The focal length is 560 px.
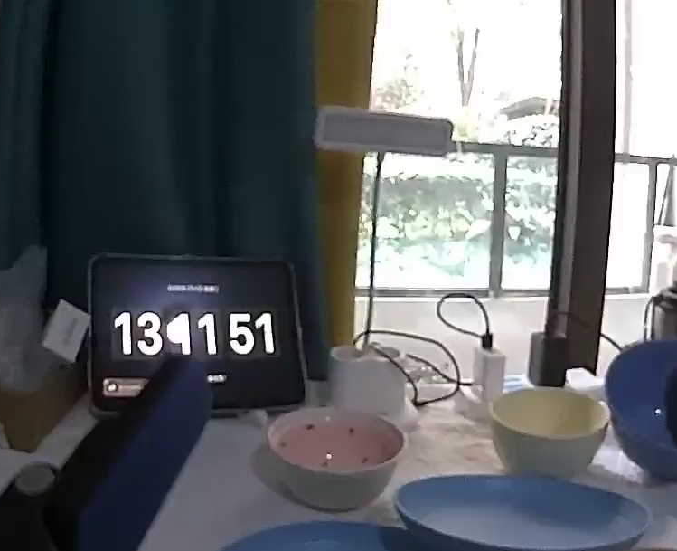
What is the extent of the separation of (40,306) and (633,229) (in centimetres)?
244.2

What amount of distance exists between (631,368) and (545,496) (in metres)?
0.170

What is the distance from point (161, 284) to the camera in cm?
61.9

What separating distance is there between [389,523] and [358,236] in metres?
0.357

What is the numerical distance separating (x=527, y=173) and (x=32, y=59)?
6.618 ft

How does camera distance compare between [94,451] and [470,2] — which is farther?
[470,2]

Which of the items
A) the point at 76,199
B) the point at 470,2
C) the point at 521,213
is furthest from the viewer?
the point at 521,213

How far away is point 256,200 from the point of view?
2.124 ft

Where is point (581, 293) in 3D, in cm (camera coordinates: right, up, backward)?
(36.6, -3.3, -78.6)

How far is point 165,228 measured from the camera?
2.137 ft

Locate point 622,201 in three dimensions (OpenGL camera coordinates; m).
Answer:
(1.281, 0.319, -2.267)

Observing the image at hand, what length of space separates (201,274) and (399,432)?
0.296m

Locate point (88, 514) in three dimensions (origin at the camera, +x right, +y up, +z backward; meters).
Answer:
(-0.041, -0.038, -0.076)

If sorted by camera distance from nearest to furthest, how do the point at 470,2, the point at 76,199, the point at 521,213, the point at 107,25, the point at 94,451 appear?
the point at 94,451
the point at 107,25
the point at 76,199
the point at 470,2
the point at 521,213

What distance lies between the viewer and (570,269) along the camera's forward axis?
784 millimetres

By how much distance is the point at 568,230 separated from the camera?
78.5cm

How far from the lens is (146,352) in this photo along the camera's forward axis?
1.937 ft

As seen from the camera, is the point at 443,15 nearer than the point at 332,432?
No

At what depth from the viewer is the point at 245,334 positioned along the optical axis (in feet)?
2.080

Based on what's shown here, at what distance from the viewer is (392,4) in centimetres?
189.1

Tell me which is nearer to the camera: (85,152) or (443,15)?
(85,152)

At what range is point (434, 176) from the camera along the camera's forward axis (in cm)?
222.4

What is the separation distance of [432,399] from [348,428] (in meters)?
0.192
